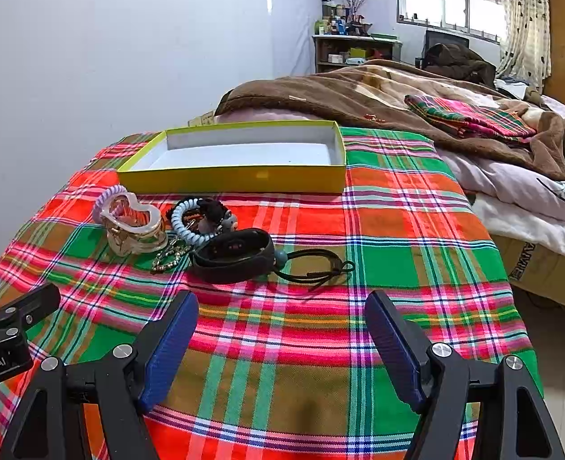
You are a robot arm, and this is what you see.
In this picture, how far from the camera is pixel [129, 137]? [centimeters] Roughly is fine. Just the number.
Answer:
50
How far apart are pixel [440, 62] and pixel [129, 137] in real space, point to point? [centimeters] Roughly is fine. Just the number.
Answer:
230
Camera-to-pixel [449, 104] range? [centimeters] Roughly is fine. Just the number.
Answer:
70
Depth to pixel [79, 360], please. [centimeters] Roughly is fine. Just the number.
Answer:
14
